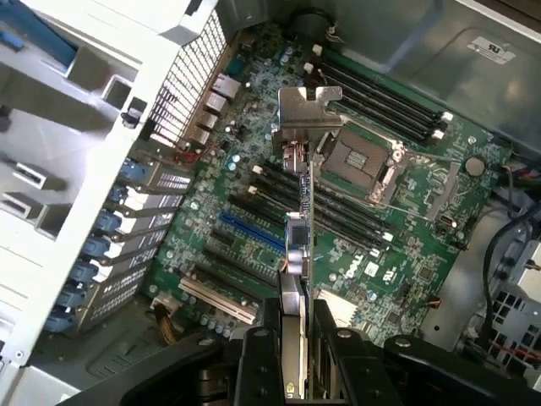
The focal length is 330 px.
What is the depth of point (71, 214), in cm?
20.3
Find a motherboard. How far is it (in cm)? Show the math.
Location: (390, 243)
Opposite edges: (197, 162), (452, 267)
Span in pixels = √((452 - 197)² + (267 - 162)²) = 276 px
Actual span ≈ 28.9 cm
Depth = focal length · actual span / span in pixels = 330 · 28.9 / 276 = 34.6 cm
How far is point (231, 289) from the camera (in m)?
0.352
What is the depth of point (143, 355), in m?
0.273
